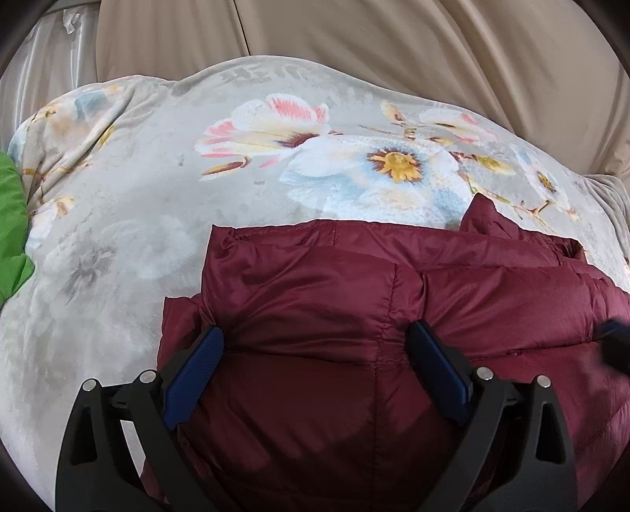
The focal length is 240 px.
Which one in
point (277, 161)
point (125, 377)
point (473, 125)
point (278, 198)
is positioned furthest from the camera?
point (473, 125)

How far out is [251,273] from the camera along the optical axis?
4.52 inches

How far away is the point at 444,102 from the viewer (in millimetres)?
372

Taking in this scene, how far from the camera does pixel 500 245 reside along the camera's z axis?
129mm

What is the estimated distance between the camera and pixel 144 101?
31.0 centimetres

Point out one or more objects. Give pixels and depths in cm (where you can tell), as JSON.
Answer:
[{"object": "green garment", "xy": [12, 229]}, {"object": "maroon puffer jacket", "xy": [354, 299], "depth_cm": 10.8}, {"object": "floral blanket", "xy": [158, 189], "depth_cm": 21.9}]

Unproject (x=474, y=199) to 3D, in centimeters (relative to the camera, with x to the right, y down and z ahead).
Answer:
(13.3, -4.7, 16.4)

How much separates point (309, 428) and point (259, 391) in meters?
0.028

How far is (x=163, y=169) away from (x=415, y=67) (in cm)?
45.8

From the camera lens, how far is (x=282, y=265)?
4.55 inches

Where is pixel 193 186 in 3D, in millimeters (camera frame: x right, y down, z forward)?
(-126, -73, 223)

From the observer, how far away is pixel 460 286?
0.115m

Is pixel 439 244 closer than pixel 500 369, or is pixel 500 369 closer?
pixel 500 369

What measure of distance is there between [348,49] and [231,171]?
0.341 m

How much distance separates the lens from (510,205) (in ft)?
0.779

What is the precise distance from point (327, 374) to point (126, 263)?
0.165m

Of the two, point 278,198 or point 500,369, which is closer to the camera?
point 500,369

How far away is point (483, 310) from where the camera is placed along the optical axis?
0.352 feet
